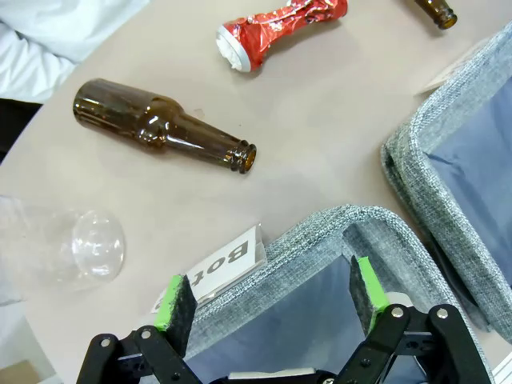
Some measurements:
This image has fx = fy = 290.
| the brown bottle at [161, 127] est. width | 4.4 cm |
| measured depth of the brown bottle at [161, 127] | 22.7 cm |
